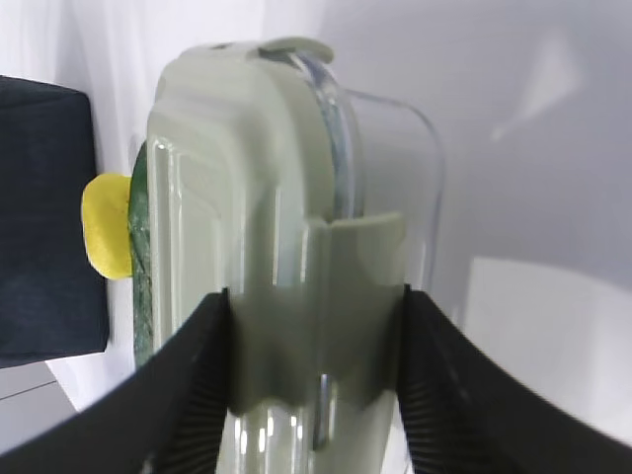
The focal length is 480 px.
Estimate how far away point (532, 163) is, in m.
0.128
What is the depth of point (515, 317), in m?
0.139
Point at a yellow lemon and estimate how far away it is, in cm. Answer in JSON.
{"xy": [106, 193], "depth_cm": 30.3}
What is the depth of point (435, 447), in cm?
8.3
